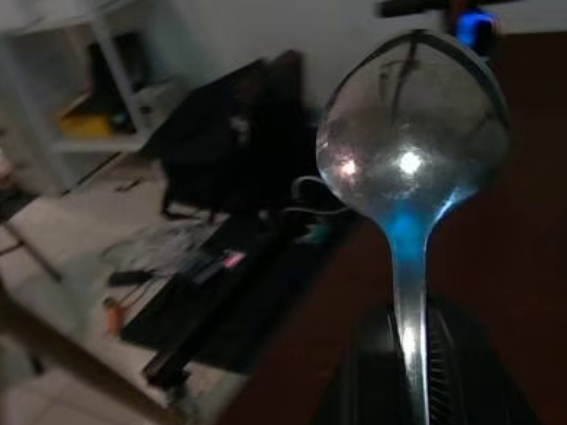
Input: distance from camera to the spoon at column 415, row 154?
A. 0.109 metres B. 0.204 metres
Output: A.
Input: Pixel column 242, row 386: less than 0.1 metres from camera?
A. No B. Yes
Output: A.
